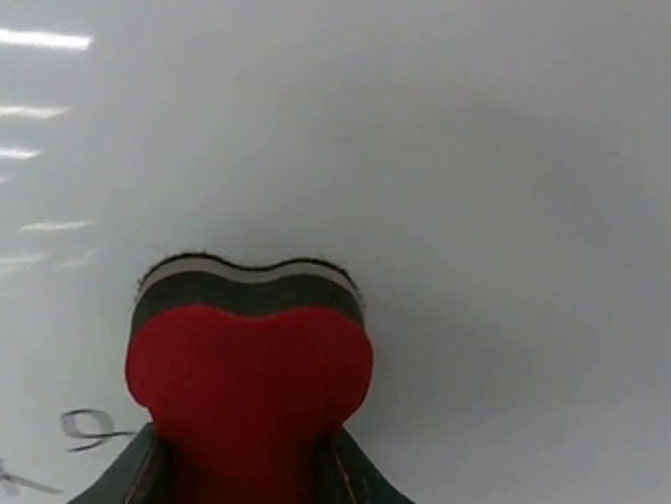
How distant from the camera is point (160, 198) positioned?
0.13 m

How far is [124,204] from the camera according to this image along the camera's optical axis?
129 millimetres

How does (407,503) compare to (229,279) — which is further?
(229,279)

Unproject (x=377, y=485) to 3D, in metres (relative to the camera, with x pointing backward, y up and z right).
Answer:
(-0.107, -0.032, 0.006)

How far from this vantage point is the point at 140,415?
15.1 centimetres

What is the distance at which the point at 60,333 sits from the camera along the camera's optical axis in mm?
139

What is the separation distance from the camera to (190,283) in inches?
5.13

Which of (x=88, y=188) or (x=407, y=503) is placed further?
(x=88, y=188)

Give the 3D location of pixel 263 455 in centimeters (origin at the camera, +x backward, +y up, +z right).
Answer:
(-13.0, -3.5, -1.2)

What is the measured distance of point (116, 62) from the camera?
0.387ft

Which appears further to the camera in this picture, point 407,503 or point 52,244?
point 52,244

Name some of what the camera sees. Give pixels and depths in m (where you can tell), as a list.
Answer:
- small red foam eraser block (247, 371): 0.124 m
- whiteboard (506, 146)

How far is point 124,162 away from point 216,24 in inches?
1.02

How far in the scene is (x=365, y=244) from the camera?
0.14m

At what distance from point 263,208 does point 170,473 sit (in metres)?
0.05

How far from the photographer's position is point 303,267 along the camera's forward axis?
14.0cm

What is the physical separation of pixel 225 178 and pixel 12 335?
1.97 inches
